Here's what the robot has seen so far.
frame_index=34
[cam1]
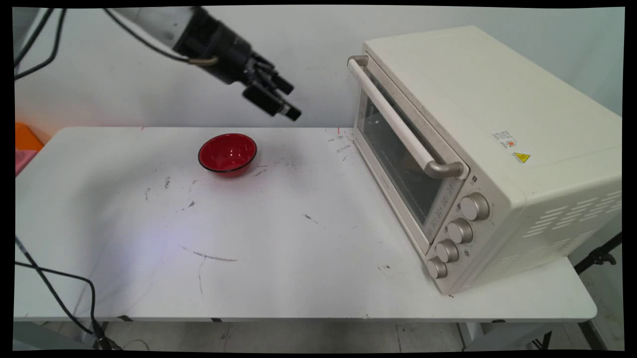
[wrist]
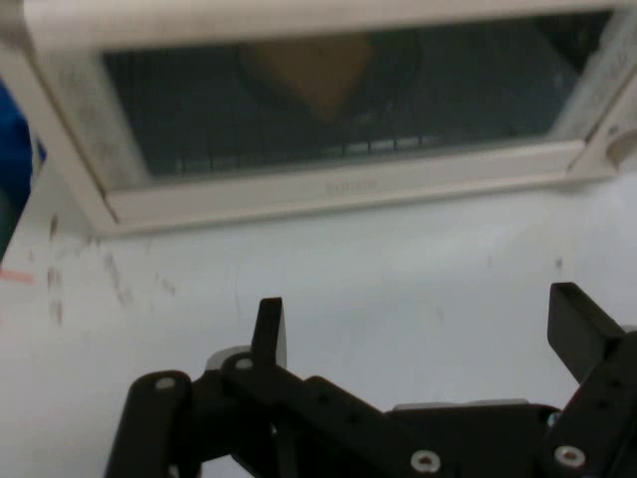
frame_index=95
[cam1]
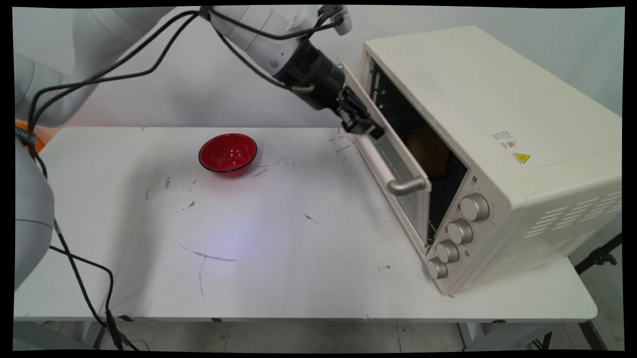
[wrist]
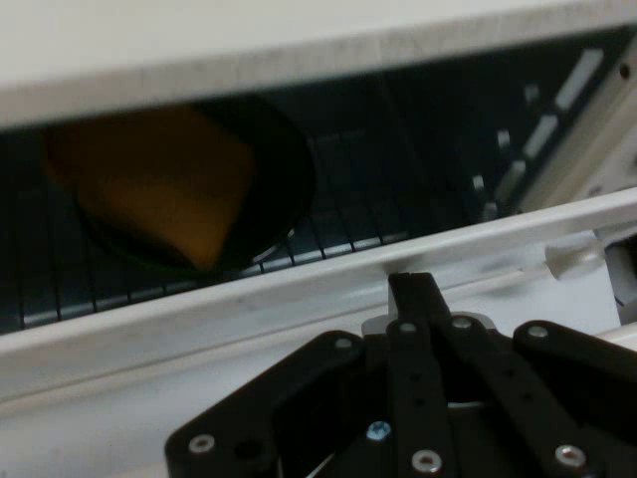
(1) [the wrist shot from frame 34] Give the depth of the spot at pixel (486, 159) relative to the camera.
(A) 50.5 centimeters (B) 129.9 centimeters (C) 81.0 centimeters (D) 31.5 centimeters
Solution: A
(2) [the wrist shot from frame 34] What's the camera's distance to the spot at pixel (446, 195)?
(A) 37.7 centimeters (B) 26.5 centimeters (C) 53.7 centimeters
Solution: C
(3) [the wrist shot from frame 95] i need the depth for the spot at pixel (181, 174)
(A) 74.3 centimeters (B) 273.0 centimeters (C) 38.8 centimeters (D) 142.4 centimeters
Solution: C
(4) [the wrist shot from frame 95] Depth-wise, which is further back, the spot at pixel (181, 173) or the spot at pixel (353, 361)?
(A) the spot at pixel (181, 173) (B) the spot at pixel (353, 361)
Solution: A
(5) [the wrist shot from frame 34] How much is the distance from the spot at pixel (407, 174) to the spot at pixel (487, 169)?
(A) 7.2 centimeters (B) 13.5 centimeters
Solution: A
